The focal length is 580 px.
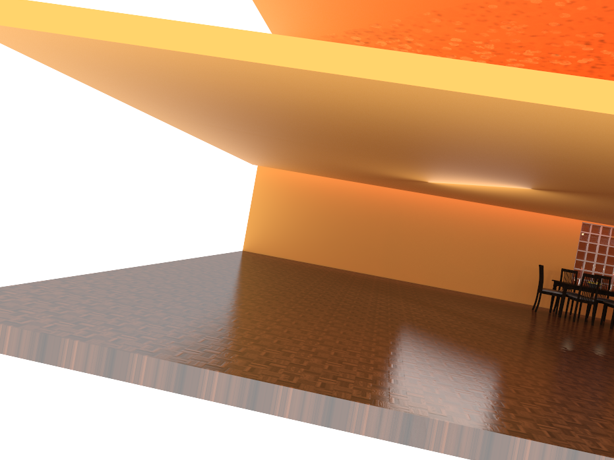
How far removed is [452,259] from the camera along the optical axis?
1127cm

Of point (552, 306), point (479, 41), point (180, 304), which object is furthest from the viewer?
point (552, 306)

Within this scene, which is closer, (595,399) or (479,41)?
(595,399)

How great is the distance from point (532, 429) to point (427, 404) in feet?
1.89

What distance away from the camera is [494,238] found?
1116 centimetres

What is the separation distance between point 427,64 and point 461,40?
707 centimetres

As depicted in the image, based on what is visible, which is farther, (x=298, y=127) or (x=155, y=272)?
(x=155, y=272)

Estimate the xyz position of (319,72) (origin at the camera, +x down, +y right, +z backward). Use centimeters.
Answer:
(-86, 7, -316)

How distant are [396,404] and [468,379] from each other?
110 cm

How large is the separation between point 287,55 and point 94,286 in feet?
9.77

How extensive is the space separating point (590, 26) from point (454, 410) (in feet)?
22.4

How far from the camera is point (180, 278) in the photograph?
255 inches

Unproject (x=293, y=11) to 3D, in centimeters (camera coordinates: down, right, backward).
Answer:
(-359, -23, -958)

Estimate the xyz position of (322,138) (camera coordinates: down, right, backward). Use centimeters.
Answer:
(-91, 15, -582)

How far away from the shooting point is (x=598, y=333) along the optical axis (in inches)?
328

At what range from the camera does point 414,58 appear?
309 cm

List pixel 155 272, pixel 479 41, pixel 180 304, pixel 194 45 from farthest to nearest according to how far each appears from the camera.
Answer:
1. pixel 479 41
2. pixel 155 272
3. pixel 180 304
4. pixel 194 45

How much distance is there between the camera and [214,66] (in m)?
3.49

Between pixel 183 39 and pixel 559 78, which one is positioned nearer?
pixel 559 78

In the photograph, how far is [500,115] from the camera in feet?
11.3

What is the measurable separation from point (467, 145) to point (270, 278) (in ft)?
13.1

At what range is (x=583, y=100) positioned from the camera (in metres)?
2.97

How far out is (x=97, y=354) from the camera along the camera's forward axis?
3329mm
